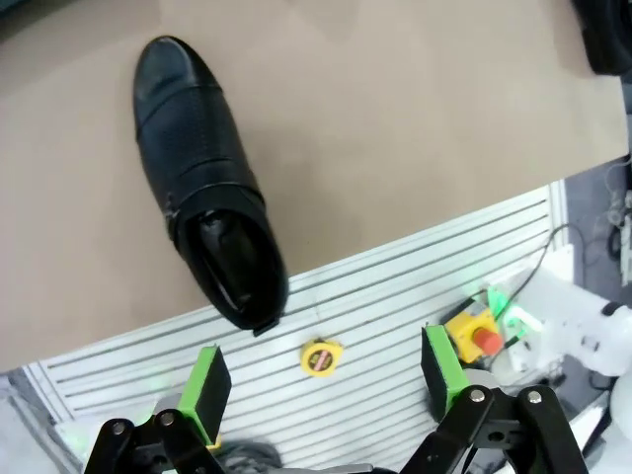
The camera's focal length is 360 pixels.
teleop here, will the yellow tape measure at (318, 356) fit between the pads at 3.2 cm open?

no

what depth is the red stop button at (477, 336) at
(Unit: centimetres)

Depth: 52.5 cm.

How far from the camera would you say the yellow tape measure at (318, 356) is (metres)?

0.531 m or so.

